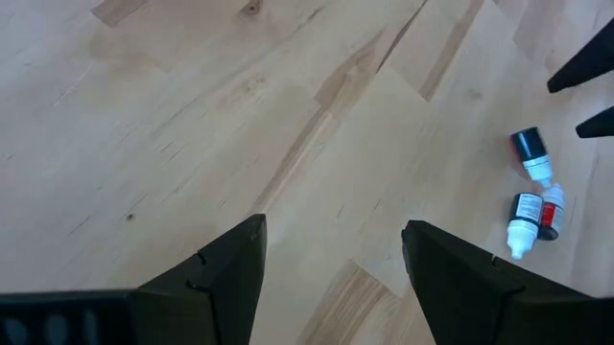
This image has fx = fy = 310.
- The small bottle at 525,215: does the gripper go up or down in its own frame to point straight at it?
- down
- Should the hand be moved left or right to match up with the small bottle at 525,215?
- right
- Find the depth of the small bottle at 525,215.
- 216 mm
